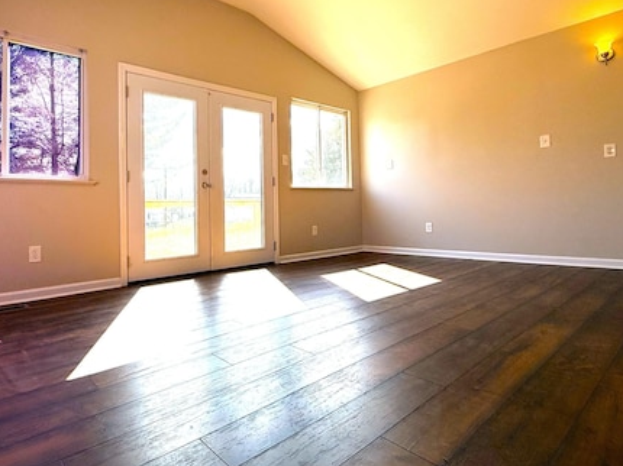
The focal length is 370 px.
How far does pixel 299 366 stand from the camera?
1.57 metres

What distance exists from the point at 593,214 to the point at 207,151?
12.4 feet

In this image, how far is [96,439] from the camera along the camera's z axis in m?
1.06

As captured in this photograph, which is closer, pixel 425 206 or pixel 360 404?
pixel 360 404

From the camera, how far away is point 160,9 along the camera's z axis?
3137 mm

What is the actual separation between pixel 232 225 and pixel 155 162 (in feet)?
3.41

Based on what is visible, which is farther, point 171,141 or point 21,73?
point 171,141

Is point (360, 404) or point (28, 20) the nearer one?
point (360, 404)

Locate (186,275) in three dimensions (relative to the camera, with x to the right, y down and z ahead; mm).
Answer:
(-1217, 394, 3448)

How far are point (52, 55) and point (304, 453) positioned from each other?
3.25 meters

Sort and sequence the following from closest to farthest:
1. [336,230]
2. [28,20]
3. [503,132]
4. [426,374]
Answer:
[426,374] → [28,20] → [503,132] → [336,230]

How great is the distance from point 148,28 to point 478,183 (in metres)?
3.89

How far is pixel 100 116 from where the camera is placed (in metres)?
2.81

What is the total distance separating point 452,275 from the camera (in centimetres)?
352

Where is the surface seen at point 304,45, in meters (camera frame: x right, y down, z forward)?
(-0.10, -2.37, 4.39)

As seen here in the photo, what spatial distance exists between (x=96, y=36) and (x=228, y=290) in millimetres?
2406

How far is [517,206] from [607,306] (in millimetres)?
1858

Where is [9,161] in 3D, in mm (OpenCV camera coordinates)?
(-2241, -530, 2424)

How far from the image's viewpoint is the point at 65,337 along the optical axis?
6.02 ft

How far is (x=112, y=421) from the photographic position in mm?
1151

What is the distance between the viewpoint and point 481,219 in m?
4.45

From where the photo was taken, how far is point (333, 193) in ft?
16.3

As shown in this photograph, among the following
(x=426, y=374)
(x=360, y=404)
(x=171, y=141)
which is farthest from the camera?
(x=171, y=141)
